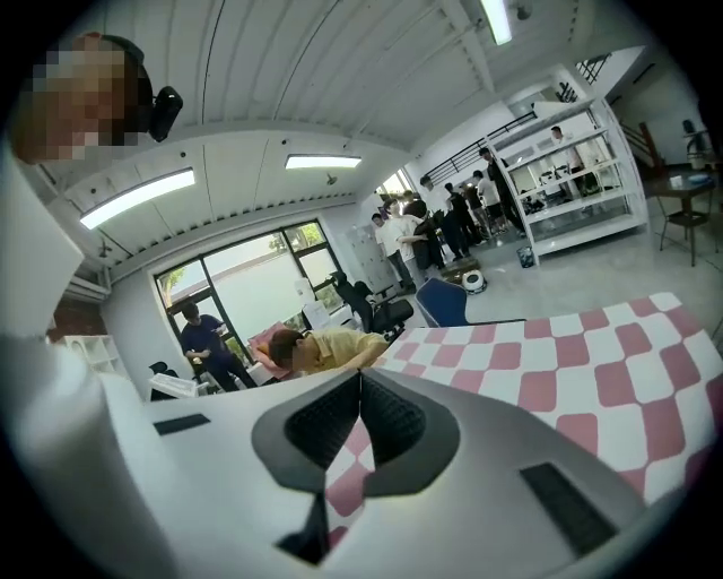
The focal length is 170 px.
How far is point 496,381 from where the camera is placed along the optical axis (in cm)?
24.8

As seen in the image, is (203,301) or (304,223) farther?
(304,223)

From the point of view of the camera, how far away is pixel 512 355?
0.275 meters

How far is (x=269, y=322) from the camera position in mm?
2995

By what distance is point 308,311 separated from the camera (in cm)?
295.2

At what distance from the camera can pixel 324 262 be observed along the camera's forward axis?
3.902 metres

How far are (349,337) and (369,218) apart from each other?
4293 millimetres

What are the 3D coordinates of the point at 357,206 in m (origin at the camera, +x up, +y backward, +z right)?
(2.227, -4.496, -0.110)

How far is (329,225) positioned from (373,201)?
188.4cm

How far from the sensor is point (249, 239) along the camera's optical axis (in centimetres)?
299.3

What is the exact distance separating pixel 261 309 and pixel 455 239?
4176 mm

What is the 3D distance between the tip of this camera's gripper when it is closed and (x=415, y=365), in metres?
0.389

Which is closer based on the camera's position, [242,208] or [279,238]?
[242,208]

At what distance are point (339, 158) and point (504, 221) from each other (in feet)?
13.206

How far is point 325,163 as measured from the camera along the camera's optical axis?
1.996 m

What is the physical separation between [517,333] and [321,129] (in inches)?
101.76

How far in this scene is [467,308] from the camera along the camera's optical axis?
2092 mm

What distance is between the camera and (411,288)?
374.4 cm

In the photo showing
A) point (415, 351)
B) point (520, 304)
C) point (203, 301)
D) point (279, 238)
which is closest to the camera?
point (415, 351)

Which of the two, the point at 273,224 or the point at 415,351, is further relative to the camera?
the point at 273,224

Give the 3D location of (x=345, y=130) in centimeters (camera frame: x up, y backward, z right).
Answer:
(217.5, -188.8, -22.8)

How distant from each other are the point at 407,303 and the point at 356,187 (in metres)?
3.510

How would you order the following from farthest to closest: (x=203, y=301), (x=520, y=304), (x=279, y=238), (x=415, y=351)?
(x=279, y=238) > (x=203, y=301) > (x=520, y=304) > (x=415, y=351)

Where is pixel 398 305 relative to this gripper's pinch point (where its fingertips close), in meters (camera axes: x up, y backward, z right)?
(-0.174, -1.825, 0.431)

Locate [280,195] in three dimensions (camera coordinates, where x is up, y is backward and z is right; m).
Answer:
(1.704, -2.793, -1.508)

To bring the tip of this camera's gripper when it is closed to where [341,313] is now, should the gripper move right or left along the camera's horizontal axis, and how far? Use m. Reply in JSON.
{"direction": "left", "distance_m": 0.404}

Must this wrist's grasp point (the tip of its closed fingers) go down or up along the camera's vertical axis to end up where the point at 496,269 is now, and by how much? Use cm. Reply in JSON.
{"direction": "up", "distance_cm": 34.0}
